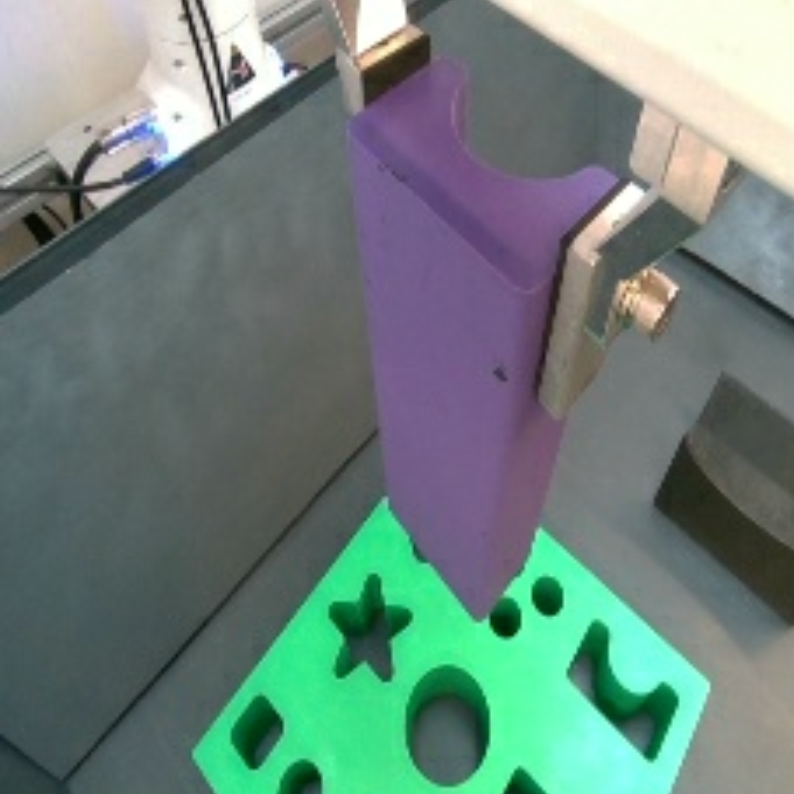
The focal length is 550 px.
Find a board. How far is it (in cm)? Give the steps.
Pixel: (355, 732)
Opposite edges: (253, 669), (694, 669)
Apparent size = 694 - 253 = 441 px
Actual size ≈ 28.2 cm
Depth = focal length × actual size / apparent size = 550 × 28.2 / 441 = 35.2 cm
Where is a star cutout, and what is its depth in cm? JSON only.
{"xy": [376, 627], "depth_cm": 41.1}
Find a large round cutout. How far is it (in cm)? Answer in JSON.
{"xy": [452, 732], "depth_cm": 37.5}
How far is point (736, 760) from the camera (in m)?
0.367
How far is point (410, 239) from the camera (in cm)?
13.8
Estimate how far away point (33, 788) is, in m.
0.338
